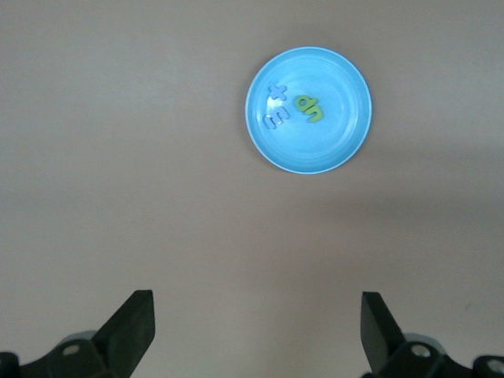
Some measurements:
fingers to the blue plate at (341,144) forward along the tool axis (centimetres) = 43
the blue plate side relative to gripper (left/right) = right
